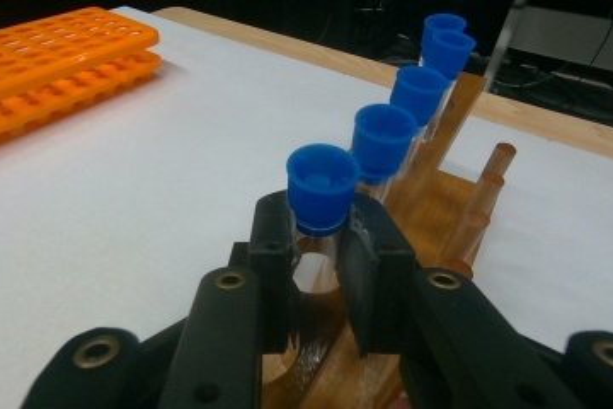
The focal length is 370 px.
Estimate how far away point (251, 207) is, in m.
0.25
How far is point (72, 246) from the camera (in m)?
0.23
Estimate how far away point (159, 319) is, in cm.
19.4
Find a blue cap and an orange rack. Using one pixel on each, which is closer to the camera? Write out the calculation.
Blue cap: pixel (322, 167), depth: about 7.7 cm
Orange rack: pixel (7, 79), depth: about 29.1 cm
Compare the depths: 7.7 < 29.1
Closer: blue cap
